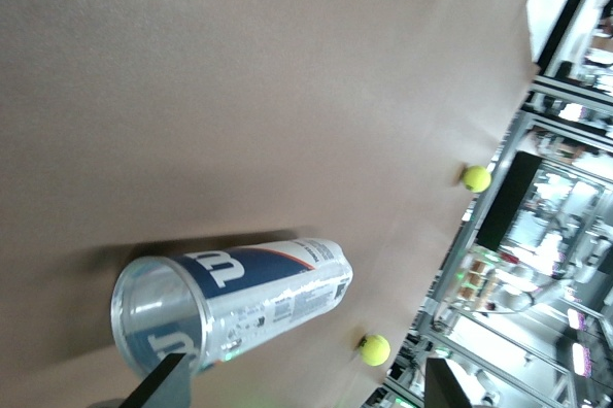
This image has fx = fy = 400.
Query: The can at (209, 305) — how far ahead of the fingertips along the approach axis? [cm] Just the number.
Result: 5.8
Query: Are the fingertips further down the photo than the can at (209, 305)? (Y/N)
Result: Y.
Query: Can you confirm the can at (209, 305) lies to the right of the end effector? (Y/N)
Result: N.
